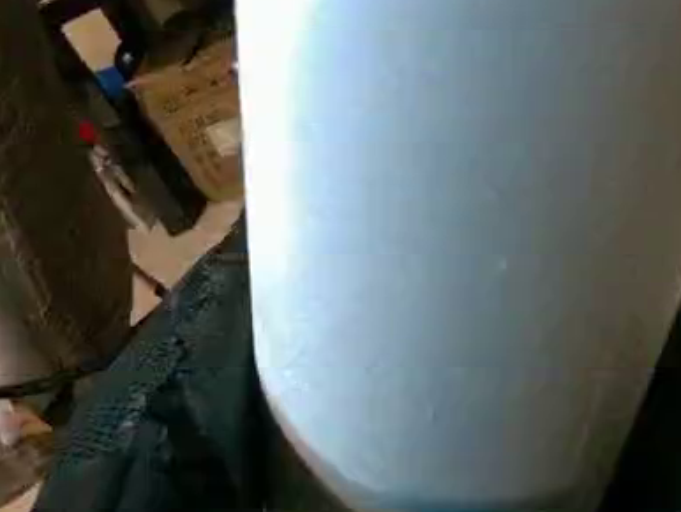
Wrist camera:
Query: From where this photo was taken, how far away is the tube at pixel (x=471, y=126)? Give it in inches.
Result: I'd say 2.1 in.
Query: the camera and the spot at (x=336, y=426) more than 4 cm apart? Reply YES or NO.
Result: YES
